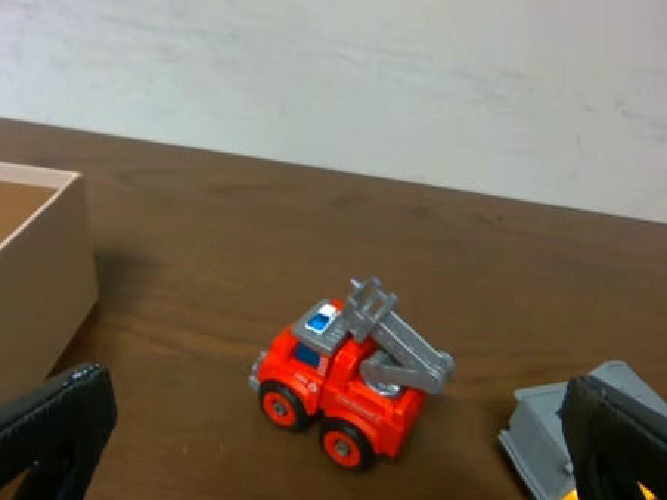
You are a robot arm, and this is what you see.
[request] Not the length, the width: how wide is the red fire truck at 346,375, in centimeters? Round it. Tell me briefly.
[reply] The red fire truck at 346,375 measures 8 cm across.
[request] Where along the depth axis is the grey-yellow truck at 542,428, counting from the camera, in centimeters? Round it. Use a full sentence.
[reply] The distance from the camera to the grey-yellow truck at 542,428 is 24 cm.
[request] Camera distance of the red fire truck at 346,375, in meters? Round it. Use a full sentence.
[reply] The red fire truck at 346,375 appears at a camera distance of 0.25 m.
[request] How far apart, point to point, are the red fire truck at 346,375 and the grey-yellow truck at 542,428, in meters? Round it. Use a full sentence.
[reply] The straight-line distance between the red fire truck at 346,375 and the grey-yellow truck at 542,428 is 0.10 m.
